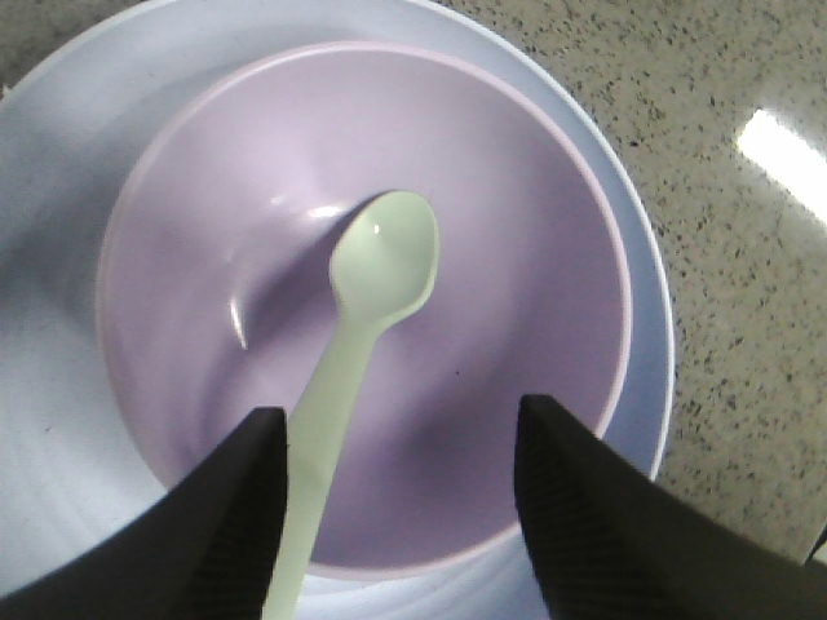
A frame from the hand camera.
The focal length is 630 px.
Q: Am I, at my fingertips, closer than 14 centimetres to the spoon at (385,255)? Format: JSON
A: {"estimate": true}
